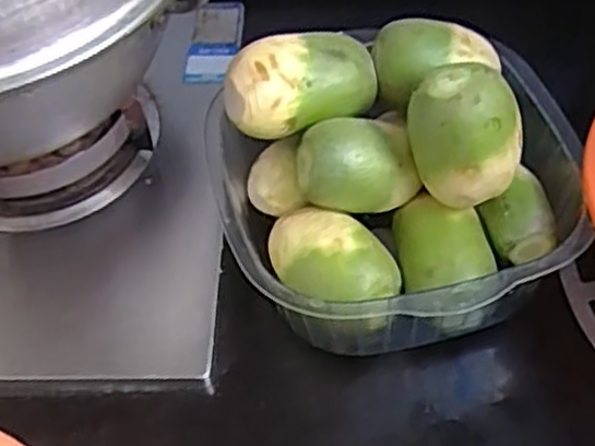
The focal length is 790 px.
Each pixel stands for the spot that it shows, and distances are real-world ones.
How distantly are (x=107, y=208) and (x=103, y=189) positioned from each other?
0.057 ft

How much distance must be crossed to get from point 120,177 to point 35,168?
3.00 inches

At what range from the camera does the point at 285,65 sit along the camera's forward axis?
0.556 metres

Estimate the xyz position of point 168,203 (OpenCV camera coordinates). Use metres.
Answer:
(-0.109, -0.015, 0.673)

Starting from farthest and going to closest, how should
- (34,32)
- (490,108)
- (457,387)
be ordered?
(457,387) → (490,108) → (34,32)

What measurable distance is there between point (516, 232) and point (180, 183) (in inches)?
11.35

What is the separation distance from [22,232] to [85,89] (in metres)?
0.175

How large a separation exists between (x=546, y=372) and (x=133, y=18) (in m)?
0.371

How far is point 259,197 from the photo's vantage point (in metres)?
0.613

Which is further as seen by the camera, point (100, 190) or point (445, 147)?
point (100, 190)

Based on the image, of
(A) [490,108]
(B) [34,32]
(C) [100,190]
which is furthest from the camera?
(C) [100,190]

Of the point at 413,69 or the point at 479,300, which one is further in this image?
the point at 413,69

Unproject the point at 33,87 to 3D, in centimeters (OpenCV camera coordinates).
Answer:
(-15.1, -7.6, 46.1)

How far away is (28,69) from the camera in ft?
1.502

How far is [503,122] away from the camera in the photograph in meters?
0.516

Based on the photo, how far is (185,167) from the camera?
68.9 cm

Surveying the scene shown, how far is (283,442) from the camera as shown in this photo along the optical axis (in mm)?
527

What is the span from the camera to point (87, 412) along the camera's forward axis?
550 mm

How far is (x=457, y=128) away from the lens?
51.6 cm

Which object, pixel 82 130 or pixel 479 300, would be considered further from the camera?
pixel 82 130

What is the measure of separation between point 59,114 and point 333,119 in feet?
0.605

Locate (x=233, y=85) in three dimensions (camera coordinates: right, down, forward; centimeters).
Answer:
(-4.5, -9.5, 56.4)

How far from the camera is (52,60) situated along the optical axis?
1.525 feet
